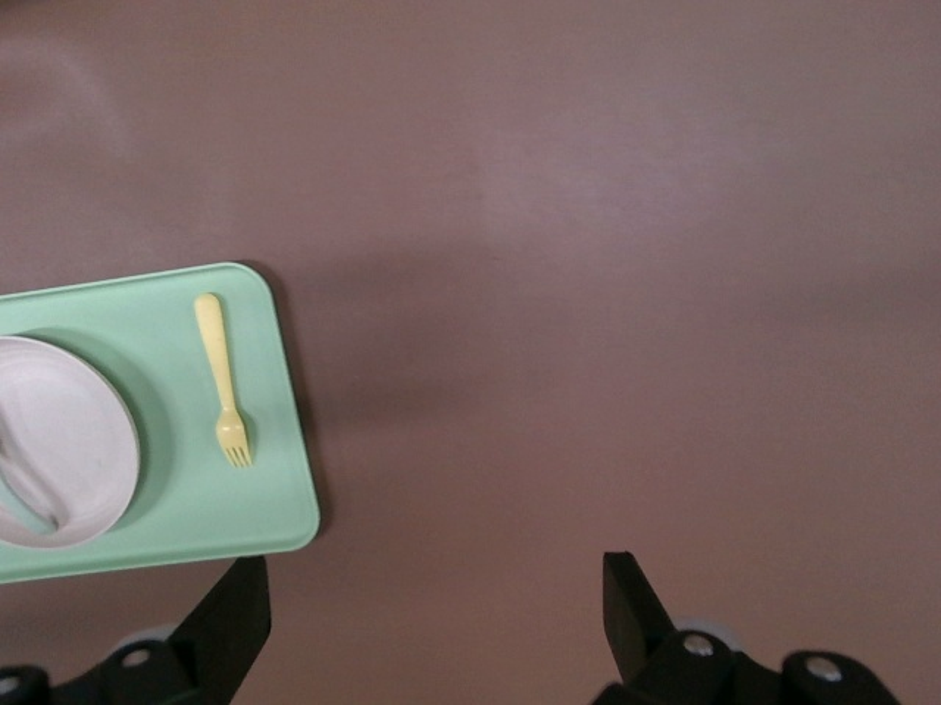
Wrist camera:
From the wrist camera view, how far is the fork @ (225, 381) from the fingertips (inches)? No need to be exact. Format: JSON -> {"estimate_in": 15}
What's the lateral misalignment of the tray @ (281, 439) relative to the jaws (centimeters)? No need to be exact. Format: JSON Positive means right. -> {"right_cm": -16}
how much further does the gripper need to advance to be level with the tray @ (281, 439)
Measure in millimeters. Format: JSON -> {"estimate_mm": 339}
